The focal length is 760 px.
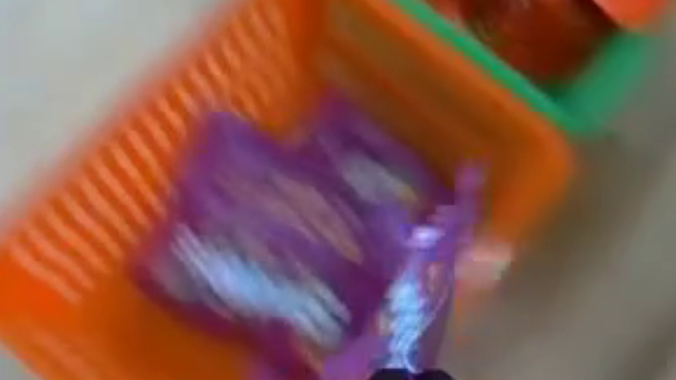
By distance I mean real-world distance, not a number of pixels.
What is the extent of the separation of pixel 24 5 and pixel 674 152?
25.8 cm

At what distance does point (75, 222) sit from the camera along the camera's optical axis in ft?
0.77

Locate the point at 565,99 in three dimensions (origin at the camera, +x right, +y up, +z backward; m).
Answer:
(0.074, 0.029, -0.250)

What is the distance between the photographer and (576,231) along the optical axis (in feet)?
0.92

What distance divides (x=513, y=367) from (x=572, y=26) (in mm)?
118

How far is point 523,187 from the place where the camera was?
0.766ft

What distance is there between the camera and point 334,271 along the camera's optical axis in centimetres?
24.3

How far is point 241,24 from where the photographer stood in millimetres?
246

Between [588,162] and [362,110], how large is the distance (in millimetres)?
91

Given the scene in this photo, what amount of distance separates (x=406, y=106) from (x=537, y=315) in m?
0.09

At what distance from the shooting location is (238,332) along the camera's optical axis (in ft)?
0.81

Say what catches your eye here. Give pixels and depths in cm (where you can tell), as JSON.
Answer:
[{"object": "purple candy packet", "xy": [299, 257], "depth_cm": 24.2}, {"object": "orange bucket", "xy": [89, 350]}]

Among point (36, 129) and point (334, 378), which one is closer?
point (334, 378)

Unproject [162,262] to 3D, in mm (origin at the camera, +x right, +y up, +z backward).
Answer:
(-59, -24, -251)

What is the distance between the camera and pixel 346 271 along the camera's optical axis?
24.4cm

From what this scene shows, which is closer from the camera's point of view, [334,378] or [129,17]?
[334,378]

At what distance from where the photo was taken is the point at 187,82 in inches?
9.47
